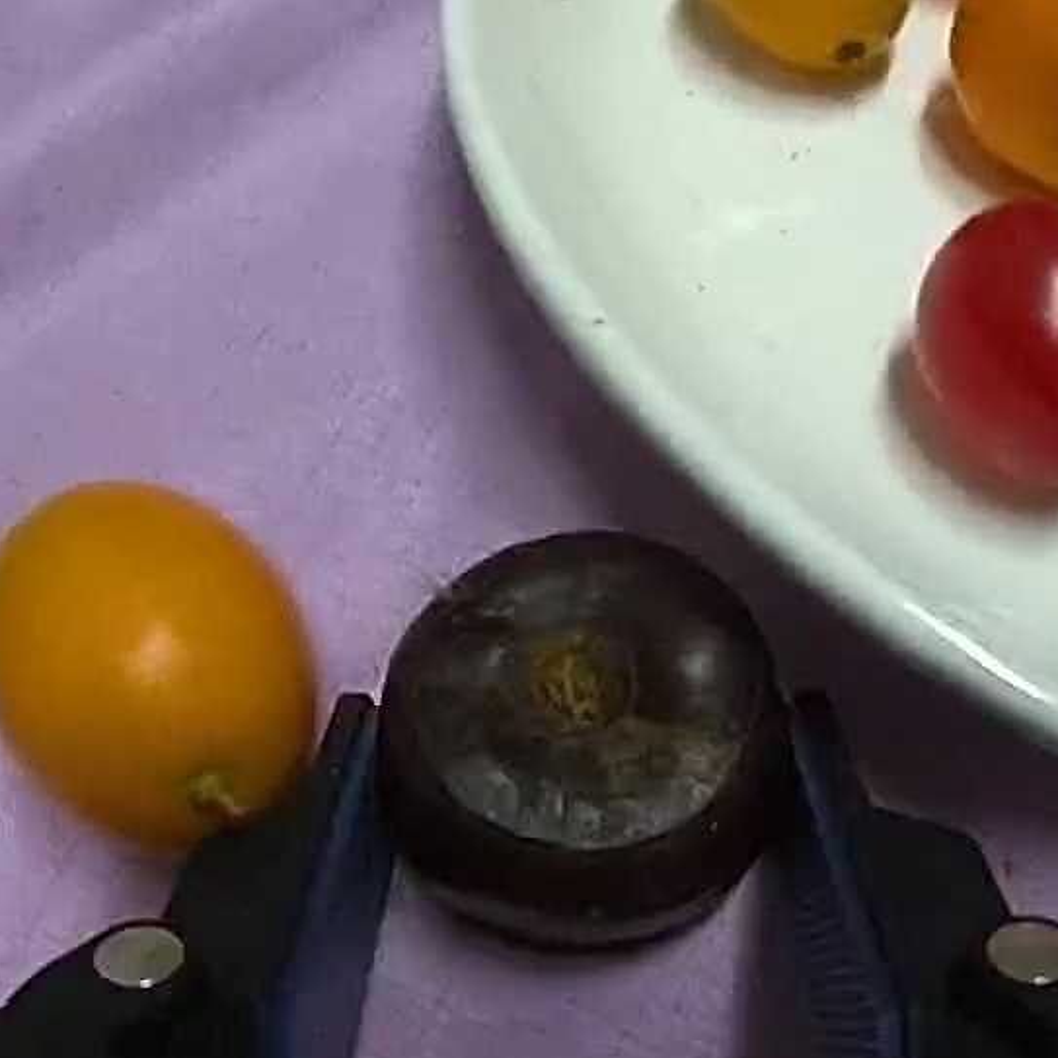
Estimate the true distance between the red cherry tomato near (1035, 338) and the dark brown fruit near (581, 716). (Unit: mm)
Approx. 63 mm

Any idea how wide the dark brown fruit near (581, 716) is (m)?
Approx. 0.038 m

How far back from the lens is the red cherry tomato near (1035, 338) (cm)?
Approx. 12.4 cm

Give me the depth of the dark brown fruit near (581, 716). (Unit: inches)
Approx. 4.3 in

